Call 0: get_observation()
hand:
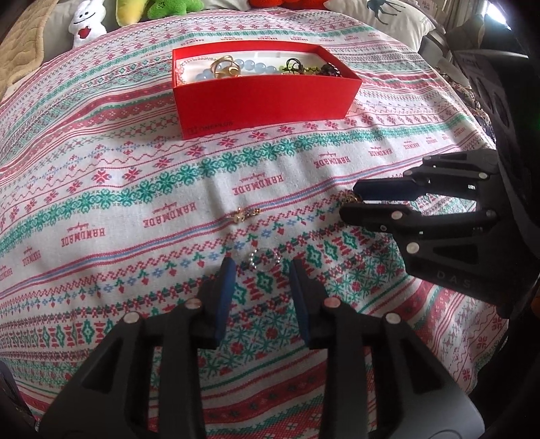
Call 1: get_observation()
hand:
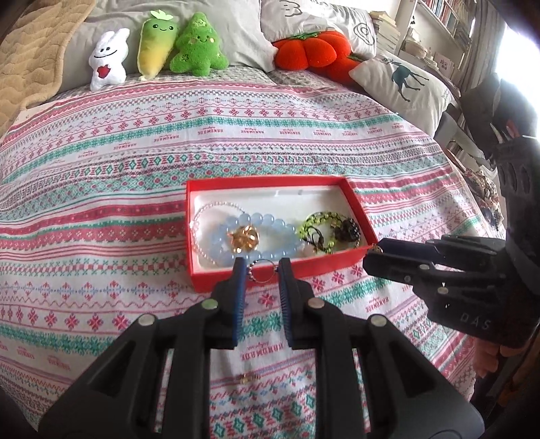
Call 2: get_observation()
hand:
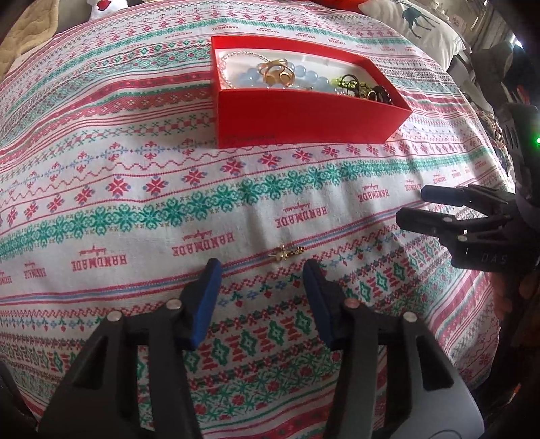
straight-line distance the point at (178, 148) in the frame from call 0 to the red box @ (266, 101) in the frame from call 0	86 mm
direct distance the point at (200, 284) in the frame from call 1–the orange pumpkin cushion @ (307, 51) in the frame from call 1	783 mm
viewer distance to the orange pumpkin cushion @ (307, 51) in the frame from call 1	560 mm
